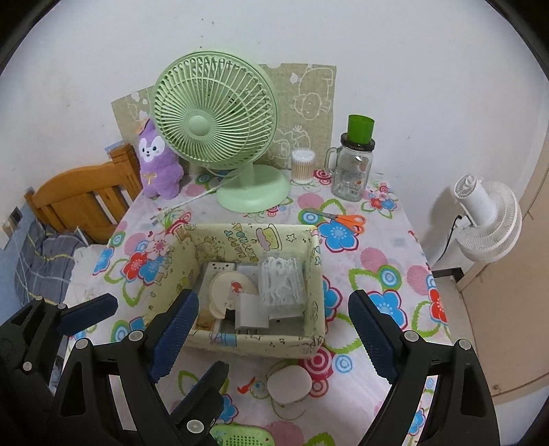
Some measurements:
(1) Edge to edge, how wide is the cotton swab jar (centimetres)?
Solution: Width-wise, the cotton swab jar comes in at 5.2 centimetres.
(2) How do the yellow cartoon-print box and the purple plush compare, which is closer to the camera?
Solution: Comparing the yellow cartoon-print box with the purple plush, the nearer to the camera is the yellow cartoon-print box.
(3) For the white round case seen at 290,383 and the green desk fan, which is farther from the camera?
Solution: Comparing the white round case seen at 290,383 with the green desk fan, the object at greater depth is the green desk fan.
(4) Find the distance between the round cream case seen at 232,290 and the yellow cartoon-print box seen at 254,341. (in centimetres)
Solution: The distance from the round cream case seen at 232,290 to the yellow cartoon-print box is 11.8 centimetres.
